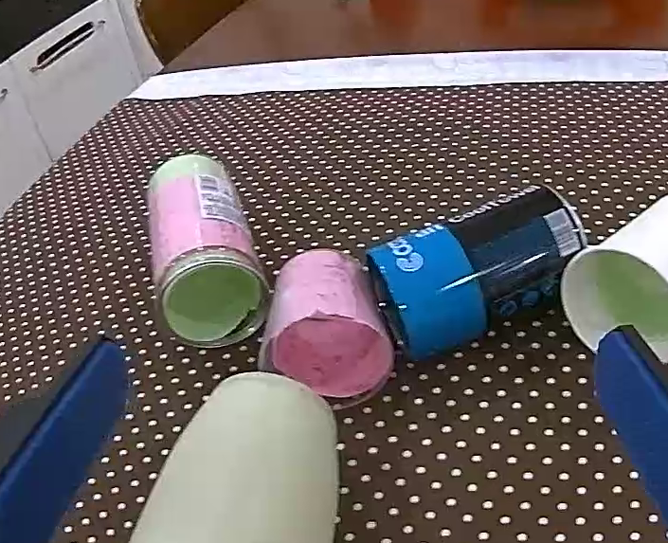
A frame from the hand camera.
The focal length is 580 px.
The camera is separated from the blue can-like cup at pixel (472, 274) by twenty-nine centimetres.
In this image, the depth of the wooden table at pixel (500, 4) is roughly seventy-three centimetres.
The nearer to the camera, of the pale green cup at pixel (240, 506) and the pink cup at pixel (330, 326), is the pale green cup.
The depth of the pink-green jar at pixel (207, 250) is thirty-three centimetres.
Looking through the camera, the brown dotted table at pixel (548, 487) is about twenty-five centimetres away.
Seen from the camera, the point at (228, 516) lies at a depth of twenty centimetres.
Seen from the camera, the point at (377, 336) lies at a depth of twenty-nine centimetres.
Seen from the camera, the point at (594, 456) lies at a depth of twenty-six centimetres.
